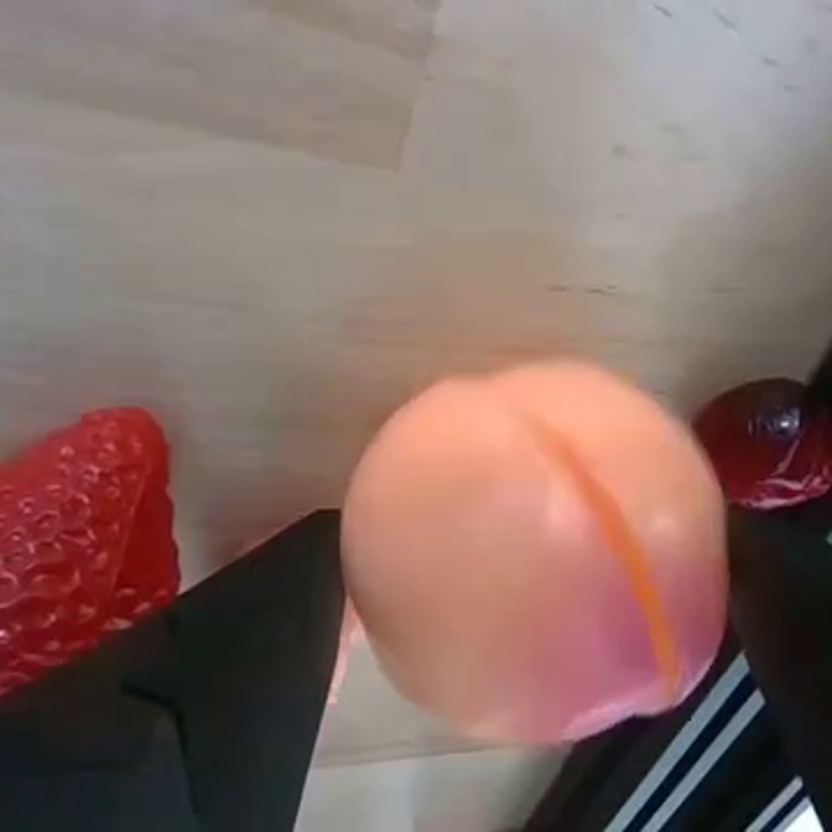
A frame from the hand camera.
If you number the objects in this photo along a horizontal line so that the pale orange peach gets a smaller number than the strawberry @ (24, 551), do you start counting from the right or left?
Right.
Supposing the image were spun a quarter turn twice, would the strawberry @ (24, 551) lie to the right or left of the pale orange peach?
Right.
